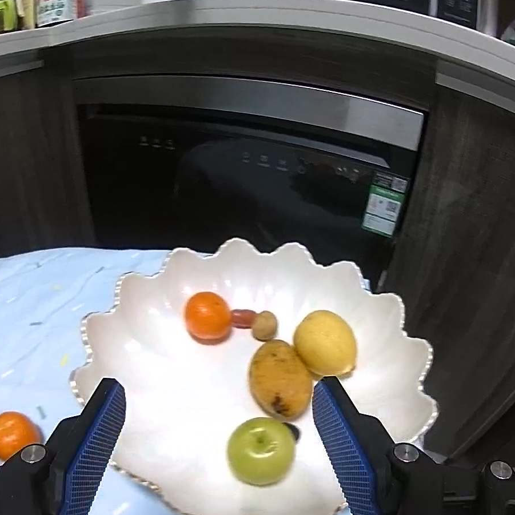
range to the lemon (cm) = 27.8
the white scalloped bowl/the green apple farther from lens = white scalloped bowl
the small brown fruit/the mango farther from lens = small brown fruit
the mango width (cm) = 4.9
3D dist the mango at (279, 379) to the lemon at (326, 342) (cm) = 5.1
